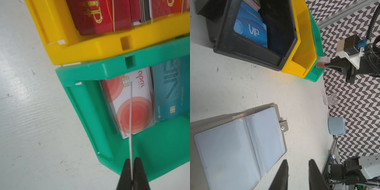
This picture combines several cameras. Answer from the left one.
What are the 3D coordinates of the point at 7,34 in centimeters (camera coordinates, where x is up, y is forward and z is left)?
(5.2, 13.8, 7.7)

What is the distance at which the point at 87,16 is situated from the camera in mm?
117

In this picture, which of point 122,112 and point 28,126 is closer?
point 122,112

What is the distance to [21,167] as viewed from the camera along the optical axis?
18.4 centimetres

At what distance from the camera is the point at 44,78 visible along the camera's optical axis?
149mm

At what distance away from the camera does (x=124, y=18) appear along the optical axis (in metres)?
0.116

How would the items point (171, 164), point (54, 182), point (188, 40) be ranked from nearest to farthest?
1. point (188, 40)
2. point (171, 164)
3. point (54, 182)

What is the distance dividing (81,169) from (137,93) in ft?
0.483

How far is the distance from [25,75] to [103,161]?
4.95 inches

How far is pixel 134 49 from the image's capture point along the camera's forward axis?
64 millimetres

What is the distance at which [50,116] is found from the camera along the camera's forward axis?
16.2 cm

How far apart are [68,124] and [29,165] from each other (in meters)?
0.078

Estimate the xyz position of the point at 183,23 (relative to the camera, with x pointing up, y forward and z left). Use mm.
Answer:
(43, 60, -54)

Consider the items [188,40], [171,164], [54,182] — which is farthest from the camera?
[54,182]

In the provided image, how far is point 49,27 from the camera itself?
9.7 cm

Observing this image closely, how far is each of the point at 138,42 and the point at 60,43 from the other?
58 mm

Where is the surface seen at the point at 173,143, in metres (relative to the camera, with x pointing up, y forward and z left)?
(-0.057, 0.118, -0.097)

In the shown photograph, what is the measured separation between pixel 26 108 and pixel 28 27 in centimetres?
8.2

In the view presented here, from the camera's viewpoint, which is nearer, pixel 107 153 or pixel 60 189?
pixel 107 153

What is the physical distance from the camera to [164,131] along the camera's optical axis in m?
0.137

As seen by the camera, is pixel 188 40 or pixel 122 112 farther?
pixel 122 112

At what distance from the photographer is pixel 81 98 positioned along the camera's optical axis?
0.112 meters

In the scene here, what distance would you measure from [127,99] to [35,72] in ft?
0.346
